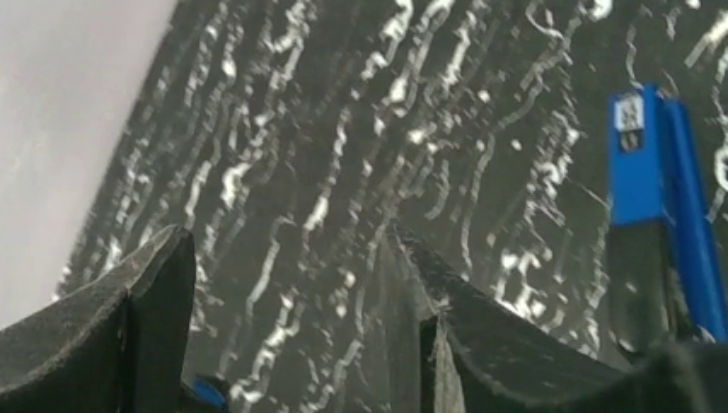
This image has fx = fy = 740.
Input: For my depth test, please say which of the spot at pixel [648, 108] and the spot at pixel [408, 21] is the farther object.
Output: the spot at pixel [408, 21]
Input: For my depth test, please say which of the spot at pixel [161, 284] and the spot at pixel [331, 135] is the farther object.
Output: the spot at pixel [331, 135]
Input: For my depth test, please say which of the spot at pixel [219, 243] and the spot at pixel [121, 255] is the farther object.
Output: the spot at pixel [121, 255]
